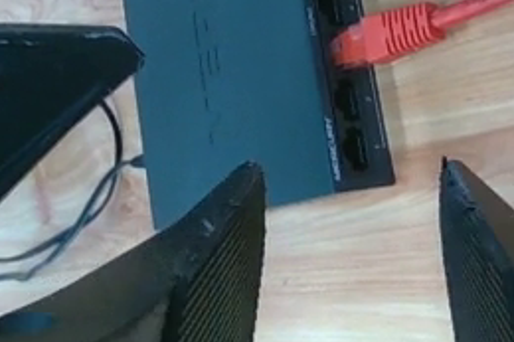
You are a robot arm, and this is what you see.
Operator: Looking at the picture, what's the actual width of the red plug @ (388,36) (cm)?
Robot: 1.4
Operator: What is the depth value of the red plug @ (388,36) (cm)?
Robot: 21.1
